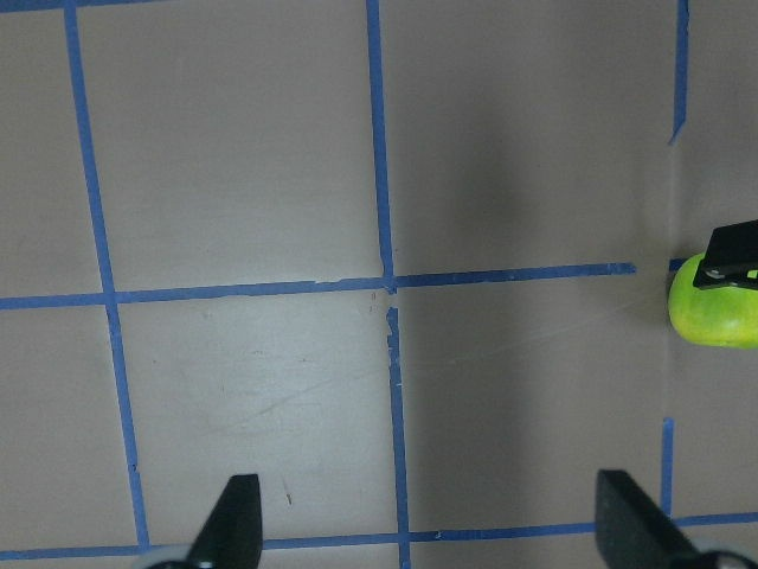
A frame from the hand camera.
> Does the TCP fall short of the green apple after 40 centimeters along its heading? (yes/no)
no
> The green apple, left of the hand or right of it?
right
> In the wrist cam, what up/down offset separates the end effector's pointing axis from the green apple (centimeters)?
up: 0.7 centimeters
